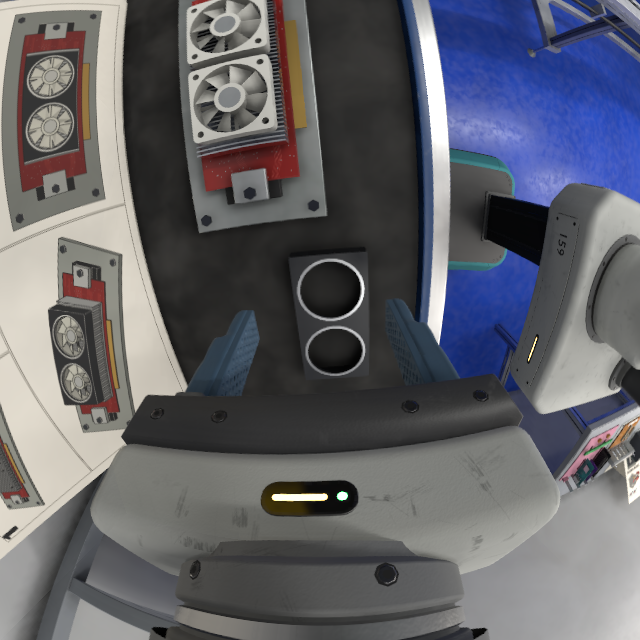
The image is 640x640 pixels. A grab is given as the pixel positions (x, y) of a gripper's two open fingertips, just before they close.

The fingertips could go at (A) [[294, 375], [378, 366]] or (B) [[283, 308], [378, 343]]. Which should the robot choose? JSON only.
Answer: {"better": "B", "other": "off_balance"}

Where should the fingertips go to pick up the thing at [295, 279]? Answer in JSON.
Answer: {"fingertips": [[285, 320], [379, 312]]}

